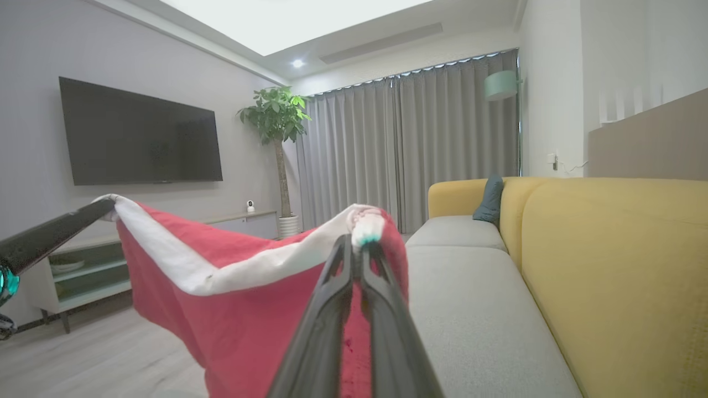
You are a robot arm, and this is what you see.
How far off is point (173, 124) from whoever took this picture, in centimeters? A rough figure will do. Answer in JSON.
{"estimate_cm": 243}
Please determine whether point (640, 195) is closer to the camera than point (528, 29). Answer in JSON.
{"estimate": true}
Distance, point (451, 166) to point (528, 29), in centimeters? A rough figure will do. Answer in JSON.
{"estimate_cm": 153}
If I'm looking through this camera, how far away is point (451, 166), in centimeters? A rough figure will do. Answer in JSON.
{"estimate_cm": 344}
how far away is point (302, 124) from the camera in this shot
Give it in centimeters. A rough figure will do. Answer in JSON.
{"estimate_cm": 370}
